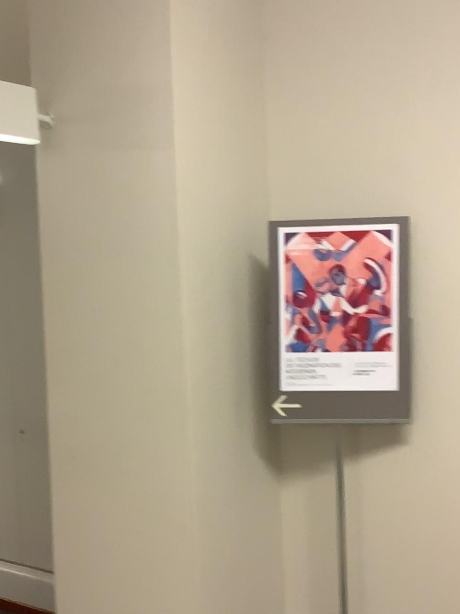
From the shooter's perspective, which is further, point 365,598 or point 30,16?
point 30,16

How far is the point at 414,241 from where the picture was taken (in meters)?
2.68

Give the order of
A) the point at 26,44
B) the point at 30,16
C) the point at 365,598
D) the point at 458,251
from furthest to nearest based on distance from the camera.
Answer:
the point at 26,44
the point at 30,16
the point at 365,598
the point at 458,251

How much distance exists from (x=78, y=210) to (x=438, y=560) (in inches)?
73.3

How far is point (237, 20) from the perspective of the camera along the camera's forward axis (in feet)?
9.28

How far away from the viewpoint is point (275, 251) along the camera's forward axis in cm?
268

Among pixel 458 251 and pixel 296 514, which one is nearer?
pixel 458 251

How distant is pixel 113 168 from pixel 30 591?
223 centimetres

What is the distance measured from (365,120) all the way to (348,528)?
159 cm

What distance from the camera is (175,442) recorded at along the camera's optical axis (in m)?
2.56

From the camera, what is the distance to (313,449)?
2.99m

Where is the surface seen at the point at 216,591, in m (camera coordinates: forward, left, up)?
(2.62, 0.05, -1.01)

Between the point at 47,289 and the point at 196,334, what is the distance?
0.76m

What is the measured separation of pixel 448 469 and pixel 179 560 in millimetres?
1025

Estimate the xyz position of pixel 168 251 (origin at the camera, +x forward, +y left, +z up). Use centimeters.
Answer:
(254, 21, 19)

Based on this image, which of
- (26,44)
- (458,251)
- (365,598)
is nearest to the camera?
(458,251)

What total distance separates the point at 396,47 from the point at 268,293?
101 centimetres

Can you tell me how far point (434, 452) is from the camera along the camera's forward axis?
8.90ft

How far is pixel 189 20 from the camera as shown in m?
2.55

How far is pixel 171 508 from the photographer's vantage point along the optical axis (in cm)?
260

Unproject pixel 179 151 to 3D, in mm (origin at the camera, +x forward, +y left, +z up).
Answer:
(2519, 174, 527)

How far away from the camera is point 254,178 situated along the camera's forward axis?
292cm
